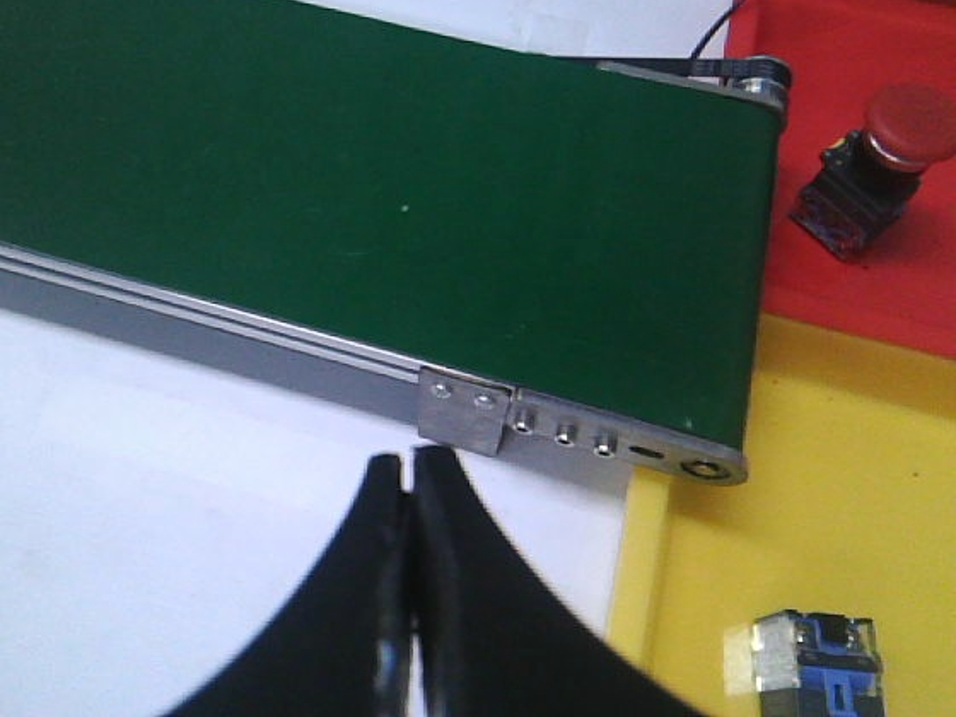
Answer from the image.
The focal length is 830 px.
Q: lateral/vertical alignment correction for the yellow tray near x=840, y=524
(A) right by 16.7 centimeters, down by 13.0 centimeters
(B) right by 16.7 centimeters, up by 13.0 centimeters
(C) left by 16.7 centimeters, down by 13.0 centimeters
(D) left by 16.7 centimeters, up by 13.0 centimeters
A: (A)
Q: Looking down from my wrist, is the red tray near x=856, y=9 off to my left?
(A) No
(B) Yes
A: (A)
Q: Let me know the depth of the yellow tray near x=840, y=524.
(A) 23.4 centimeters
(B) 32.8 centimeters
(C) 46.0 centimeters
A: (B)
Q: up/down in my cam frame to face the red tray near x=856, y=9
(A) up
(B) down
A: (A)
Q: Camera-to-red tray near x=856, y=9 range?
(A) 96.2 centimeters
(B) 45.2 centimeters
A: (B)
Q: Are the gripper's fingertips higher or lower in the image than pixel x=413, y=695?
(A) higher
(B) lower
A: (A)
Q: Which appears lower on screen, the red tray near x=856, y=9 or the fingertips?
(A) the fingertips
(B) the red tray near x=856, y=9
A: (A)
